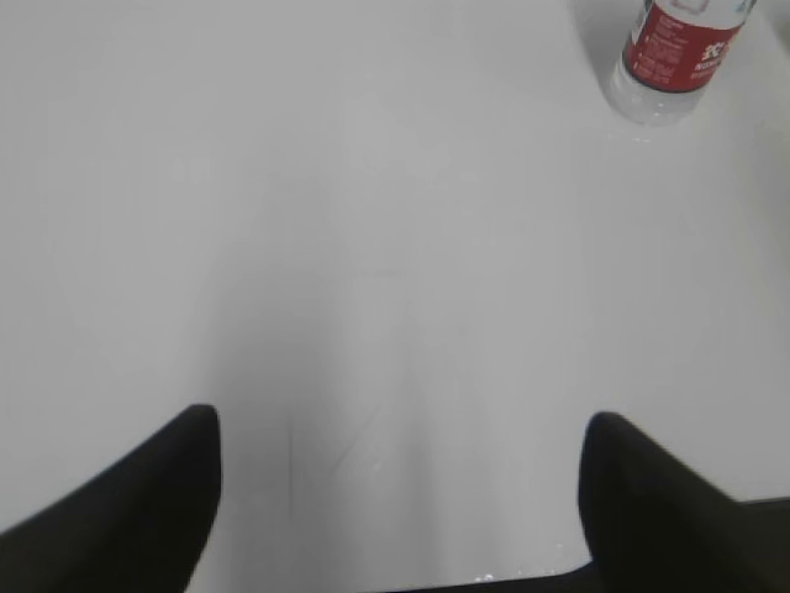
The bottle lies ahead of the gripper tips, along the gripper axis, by 27.9 cm.
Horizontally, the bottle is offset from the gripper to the right.
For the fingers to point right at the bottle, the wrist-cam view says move up.
